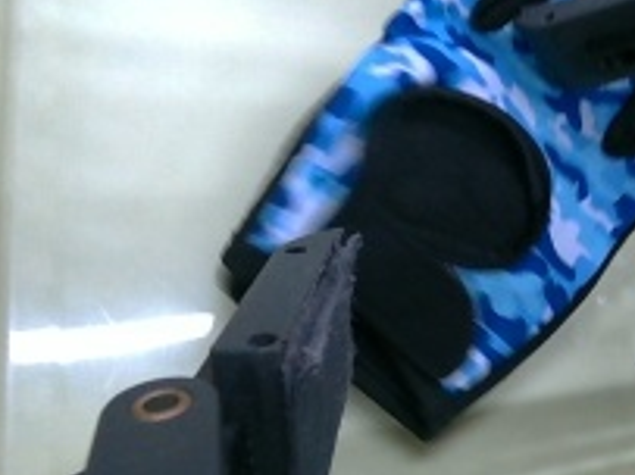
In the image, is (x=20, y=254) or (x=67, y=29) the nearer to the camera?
(x=20, y=254)

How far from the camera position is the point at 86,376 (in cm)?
16.2

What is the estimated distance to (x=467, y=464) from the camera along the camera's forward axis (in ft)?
0.581

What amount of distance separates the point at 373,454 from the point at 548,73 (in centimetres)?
10.8

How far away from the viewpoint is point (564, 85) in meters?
0.169

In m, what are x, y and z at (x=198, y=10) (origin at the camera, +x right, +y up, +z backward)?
(-0.034, 0.068, -0.212)

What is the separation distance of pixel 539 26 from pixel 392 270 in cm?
6.9

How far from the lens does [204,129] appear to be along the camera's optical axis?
19.7 cm

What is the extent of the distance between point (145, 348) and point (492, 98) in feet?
0.338

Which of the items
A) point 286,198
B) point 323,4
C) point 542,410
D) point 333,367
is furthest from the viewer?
point 323,4

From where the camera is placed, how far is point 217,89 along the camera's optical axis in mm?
203

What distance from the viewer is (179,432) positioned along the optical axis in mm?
65

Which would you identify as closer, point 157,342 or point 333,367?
point 333,367

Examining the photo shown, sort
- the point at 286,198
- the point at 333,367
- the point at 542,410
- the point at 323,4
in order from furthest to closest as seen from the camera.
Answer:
the point at 323,4 > the point at 542,410 > the point at 286,198 > the point at 333,367

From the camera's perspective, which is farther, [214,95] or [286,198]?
[214,95]

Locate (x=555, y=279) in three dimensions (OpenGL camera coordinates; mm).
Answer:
(62, -11, -169)

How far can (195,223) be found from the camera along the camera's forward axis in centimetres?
18.4

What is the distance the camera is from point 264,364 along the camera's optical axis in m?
0.070

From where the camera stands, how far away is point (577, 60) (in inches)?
6.31

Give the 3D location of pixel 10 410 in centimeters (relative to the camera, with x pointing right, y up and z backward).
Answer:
(-6.2, -3.6, -15.6)

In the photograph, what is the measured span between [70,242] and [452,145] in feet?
0.307

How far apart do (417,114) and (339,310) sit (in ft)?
0.271
